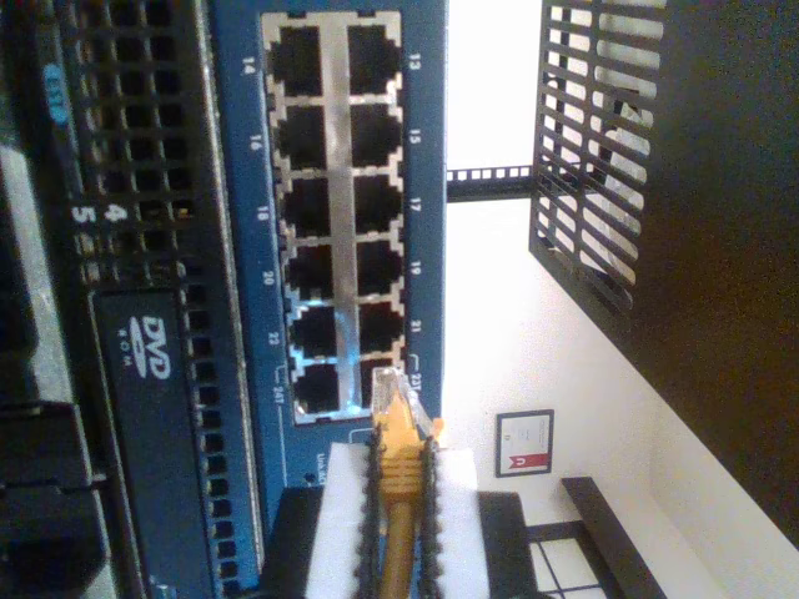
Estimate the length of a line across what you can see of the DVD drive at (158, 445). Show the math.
Physical size ≈ 1.5 cm
Endpoints: (121, 452), (194, 439)
Apparent size = sqrt((194 - 121)^2 + (452 - 439)^2) = 74 px
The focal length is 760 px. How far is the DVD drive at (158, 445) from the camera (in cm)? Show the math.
Distance from the camera = focal length * physical size / apparent size = 760 * 1.5 / 74 = 15.4 cm
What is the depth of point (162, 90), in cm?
13.3
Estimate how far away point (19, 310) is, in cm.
13.9
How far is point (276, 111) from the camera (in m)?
0.146
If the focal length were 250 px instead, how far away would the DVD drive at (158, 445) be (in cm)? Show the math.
Distance from the camera = focal length * physical size / apparent size = 250 * 1.5 / 74 = 5.1 cm
